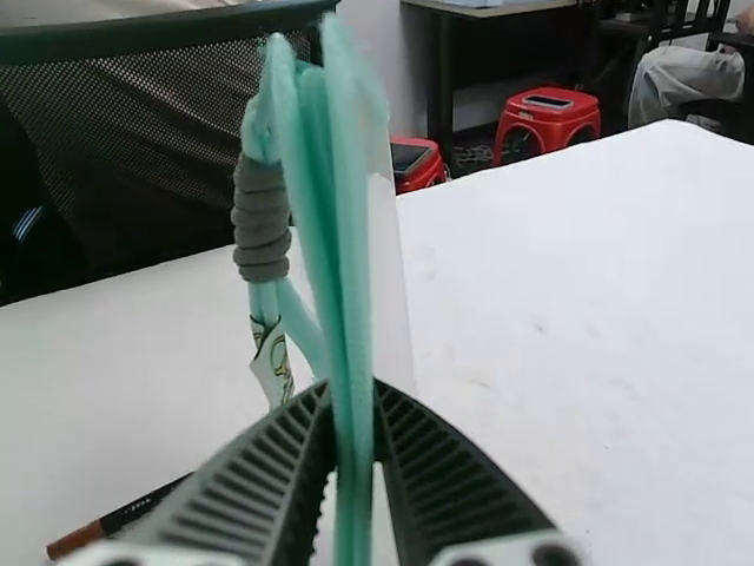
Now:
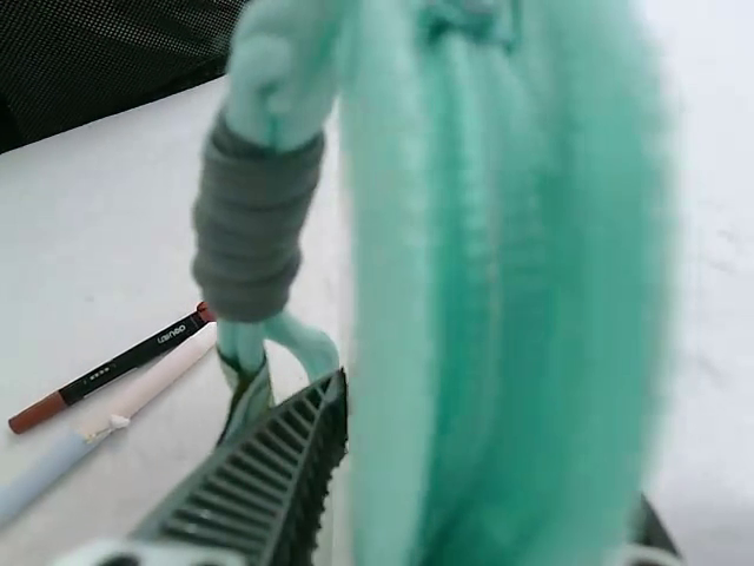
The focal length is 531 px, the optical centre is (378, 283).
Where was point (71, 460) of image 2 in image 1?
out of view
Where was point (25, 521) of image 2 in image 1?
out of view
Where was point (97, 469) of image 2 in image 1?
out of view
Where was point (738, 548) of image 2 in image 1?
out of view
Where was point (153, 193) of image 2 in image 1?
[207, 323]
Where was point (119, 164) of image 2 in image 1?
[180, 293]
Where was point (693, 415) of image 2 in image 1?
out of view
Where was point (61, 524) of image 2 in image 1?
out of view
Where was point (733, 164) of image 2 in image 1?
out of view
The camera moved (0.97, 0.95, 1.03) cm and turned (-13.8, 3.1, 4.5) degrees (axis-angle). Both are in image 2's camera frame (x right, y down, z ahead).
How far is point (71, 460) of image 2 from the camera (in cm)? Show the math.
Match in image 1: out of view, so can't triangulate
Estimated depth ≈ 24.9 cm
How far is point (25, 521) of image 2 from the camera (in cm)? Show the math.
Match in image 1: out of view, so can't triangulate
Estimated depth ≈ 23.5 cm
